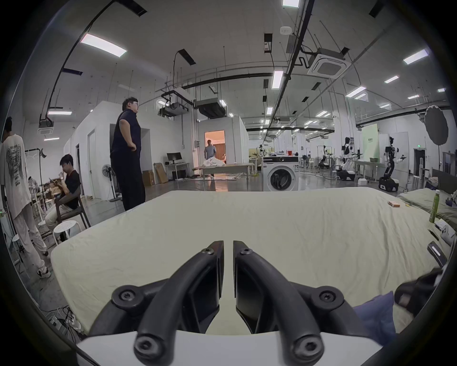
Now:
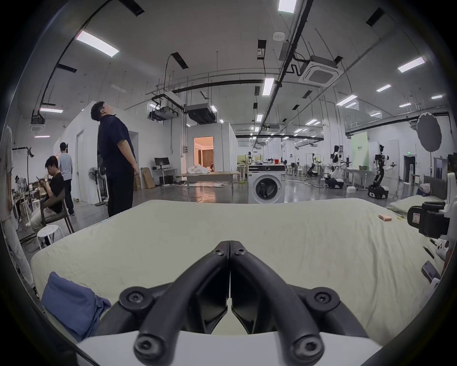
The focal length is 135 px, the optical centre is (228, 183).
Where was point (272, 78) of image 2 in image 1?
[281, 71]
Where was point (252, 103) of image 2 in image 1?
[261, 96]
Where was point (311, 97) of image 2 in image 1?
[320, 89]
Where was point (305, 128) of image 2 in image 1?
[315, 120]
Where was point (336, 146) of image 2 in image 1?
[347, 138]
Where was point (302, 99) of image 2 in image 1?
[312, 91]
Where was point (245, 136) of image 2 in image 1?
[256, 129]
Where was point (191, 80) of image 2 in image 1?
[199, 76]
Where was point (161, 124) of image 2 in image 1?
[171, 119]
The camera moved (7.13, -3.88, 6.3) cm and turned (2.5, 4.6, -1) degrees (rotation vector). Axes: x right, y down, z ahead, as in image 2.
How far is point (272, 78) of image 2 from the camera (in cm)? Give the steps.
Same point in image 1: (281, 71)
Lens distortion: too large to triangulate
Estimated depth ≈ 307.9 cm
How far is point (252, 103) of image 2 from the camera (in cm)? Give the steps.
Same point in image 1: (261, 96)
Lens distortion: too large to triangulate
Estimated depth ≈ 801.9 cm
